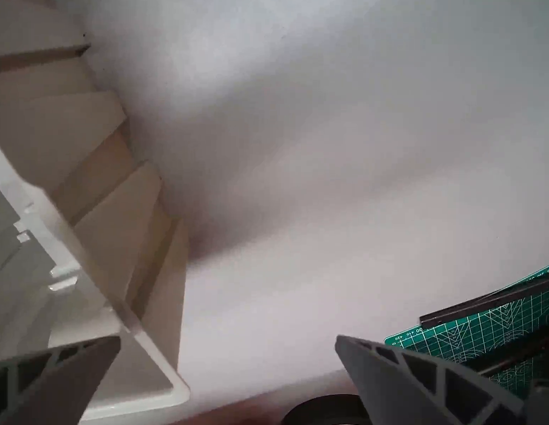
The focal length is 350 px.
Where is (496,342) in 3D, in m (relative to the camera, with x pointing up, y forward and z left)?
(-0.118, 0.310, -0.212)

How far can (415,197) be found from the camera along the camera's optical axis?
236 millimetres

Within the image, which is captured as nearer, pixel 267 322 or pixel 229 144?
pixel 229 144

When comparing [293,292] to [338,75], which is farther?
[293,292]

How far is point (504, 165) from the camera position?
0.754 ft

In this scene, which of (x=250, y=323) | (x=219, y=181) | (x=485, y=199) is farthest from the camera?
(x=250, y=323)

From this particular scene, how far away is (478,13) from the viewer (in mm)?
186

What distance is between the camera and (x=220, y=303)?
26.7cm

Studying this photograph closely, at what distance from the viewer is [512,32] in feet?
0.628

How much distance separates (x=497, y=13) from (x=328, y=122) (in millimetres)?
116

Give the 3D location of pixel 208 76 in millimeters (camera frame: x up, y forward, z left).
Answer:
(76, 191, 35)

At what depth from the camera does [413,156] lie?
0.731 feet

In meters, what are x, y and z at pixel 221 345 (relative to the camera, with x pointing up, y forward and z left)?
(-0.117, 0.289, 0.044)

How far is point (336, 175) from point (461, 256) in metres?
0.121

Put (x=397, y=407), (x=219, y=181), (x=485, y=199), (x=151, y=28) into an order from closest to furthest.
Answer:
(x=397, y=407) < (x=151, y=28) < (x=219, y=181) < (x=485, y=199)

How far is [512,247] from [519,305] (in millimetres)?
68

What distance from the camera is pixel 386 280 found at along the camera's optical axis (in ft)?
0.876

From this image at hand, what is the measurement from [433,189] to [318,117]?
0.093 meters

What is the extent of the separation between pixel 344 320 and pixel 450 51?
20.5 centimetres

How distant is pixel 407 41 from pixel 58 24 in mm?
183

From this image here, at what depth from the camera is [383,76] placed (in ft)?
0.655

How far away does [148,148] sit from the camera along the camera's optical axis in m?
0.206

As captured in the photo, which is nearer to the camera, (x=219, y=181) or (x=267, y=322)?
(x=219, y=181)
